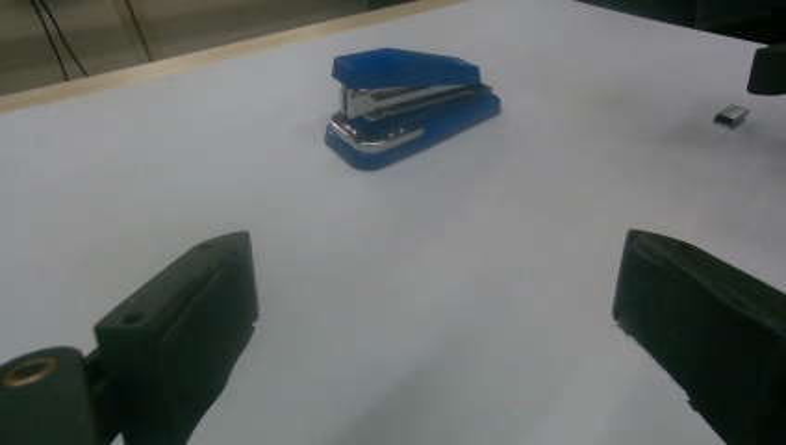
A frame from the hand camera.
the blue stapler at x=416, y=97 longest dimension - 11 centimetres
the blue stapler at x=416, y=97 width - 7 centimetres
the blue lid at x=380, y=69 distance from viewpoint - 24 centimetres
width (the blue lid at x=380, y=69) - 2 centimetres
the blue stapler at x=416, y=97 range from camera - 27 centimetres
